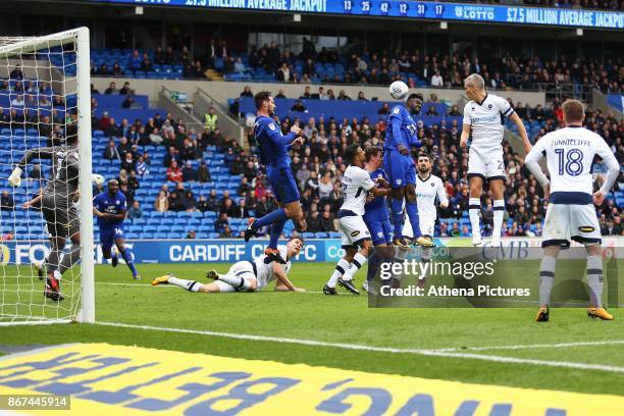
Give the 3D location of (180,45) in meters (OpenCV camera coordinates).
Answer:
(-5.23, -6.49, 43.47)

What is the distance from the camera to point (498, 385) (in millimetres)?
6547

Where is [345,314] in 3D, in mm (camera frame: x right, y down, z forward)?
(352, 1130, 11555)

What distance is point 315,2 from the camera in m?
42.1

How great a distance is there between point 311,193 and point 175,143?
4763 mm

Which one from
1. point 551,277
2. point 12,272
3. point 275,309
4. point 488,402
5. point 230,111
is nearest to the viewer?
point 488,402

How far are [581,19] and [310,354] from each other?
140ft

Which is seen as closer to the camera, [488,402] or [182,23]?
[488,402]

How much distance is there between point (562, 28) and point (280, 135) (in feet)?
119

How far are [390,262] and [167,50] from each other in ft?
99.8

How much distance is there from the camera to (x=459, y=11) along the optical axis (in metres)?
45.2

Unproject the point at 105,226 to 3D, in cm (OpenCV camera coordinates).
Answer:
(-402, 37, 2120)

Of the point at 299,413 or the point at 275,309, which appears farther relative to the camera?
the point at 275,309

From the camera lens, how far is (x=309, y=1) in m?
42.0

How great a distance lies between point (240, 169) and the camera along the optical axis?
115 ft

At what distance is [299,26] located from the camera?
1804 inches

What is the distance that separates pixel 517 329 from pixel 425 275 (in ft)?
10.1

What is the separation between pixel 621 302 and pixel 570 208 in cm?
306

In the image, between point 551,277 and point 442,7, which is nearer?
point 551,277

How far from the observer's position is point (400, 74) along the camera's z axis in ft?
151

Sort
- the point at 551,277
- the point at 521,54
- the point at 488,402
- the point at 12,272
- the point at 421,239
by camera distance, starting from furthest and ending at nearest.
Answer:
the point at 521,54, the point at 12,272, the point at 421,239, the point at 551,277, the point at 488,402

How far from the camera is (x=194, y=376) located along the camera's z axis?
23.8 ft

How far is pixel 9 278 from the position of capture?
66.3 ft
